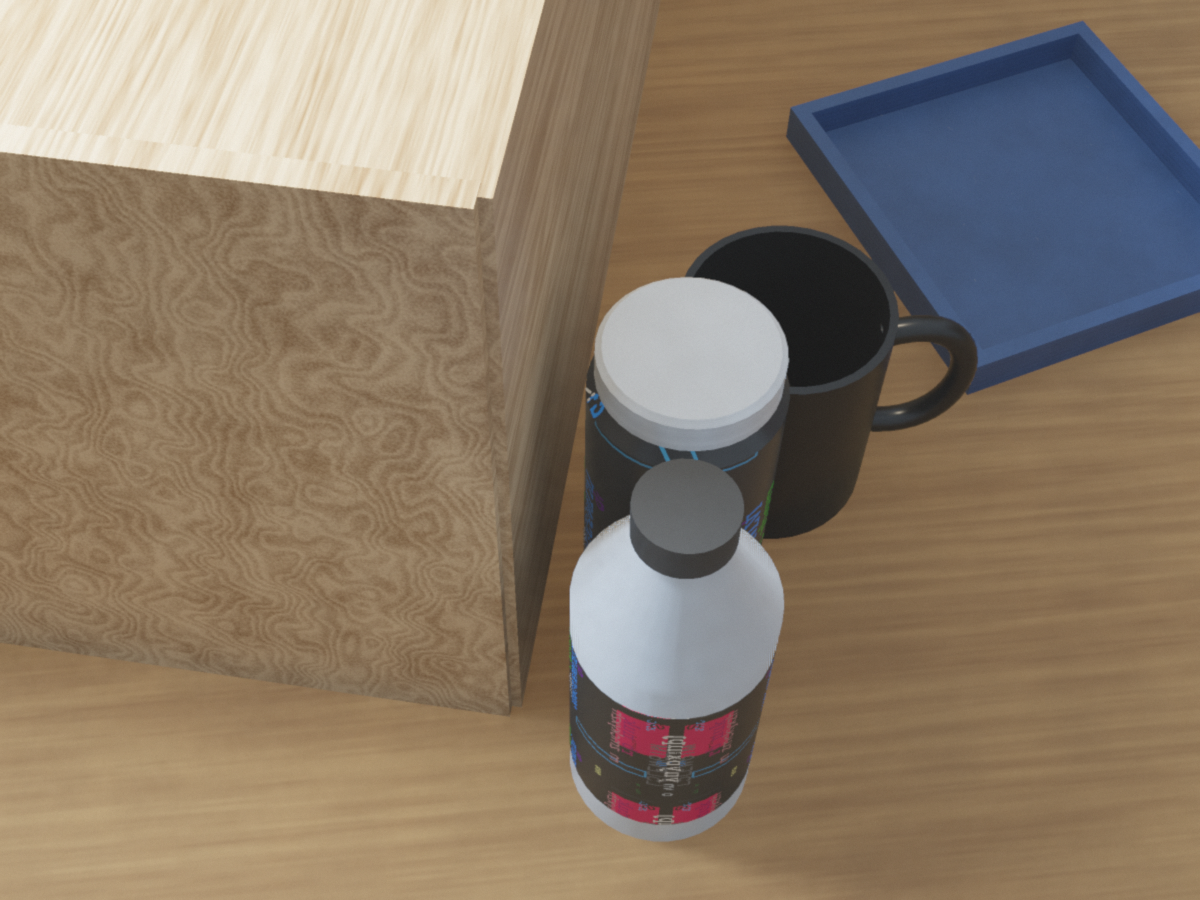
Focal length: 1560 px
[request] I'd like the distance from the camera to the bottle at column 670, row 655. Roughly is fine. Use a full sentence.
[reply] By my estimate, the bottle at column 670, row 655 is 43 cm from the camera.
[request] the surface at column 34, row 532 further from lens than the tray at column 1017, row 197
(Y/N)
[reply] N
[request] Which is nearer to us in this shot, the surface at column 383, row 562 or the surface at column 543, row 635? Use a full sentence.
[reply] The surface at column 383, row 562 and the surface at column 543, row 635 differ in depth, and the closer of them is the surface at column 383, row 562.
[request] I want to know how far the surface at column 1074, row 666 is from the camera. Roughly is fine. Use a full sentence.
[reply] From where the picture was taken, the surface at column 1074, row 666 is about 57 cm away.
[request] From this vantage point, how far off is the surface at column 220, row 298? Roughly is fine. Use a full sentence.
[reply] The camera is separated from the surface at column 220, row 298 by 38 cm.
